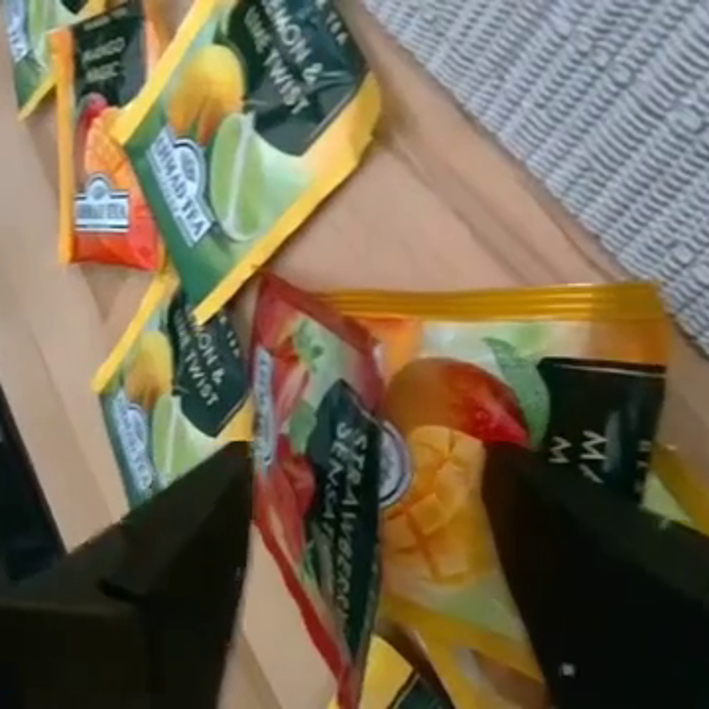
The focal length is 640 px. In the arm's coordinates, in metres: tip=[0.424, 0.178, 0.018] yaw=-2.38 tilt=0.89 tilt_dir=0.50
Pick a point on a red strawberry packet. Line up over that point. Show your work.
Red strawberry packet: at (320, 491)
Where the gripper would land: (383, 465)
Offset right in the picture ≈ -0.013 m
Offset up in the picture ≈ -0.008 m
Picture right, in the arm's axes = (cos(yaw), sin(yaw)) = (cos(-2.38), sin(-2.38)) = (-0.724, -0.690)
Picture up, in the arm's axes = (-sin(yaw), cos(yaw)) = (0.690, -0.724)
Move = offset right × picture right + offset up × picture up = -0.013 × (-0.724, -0.690) + (-0.008) × (0.690, -0.724) = (0.004, 0.015) m
New position = tip + move = (0.424, 0.178) + (0.004, 0.015) = (0.428, 0.193) m
Distance to move = √(0.004² + 0.015²) = 0.016 m
Lined up already (within 0.02 m)? 0.016 < 0.02, so yes
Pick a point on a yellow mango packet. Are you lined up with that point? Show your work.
Yellow mango packet: at (526, 394)
Where the gripper would land: (383, 465)
Offset right in the picture ≈ 0.016 m
Offset up in the picture ≈ 0.012 m
Picture right, in the arm's axes = (cos(yaw), sin(yaw)) = (cos(-2.38), sin(-2.38)) = (-0.724, -0.690)
Picture up, in the arm's axes = (-sin(yaw), cos(yaw)) = (0.690, -0.724)
Move = offset right × picture right + offset up × picture up = 0.016 × (-0.724, -0.690) + 0.012 × (0.690, -0.724) = (-0.003, -0.020) m
New position = tip + move = (0.424, 0.178) + (-0.003, -0.020) = (0.421, 0.158) m
Distance to move = √((-0.003)² + (-0.020)²) = 0.02022 m
Lined up (within 0.02 m)? 0.02022 ≥ 0.02, so no
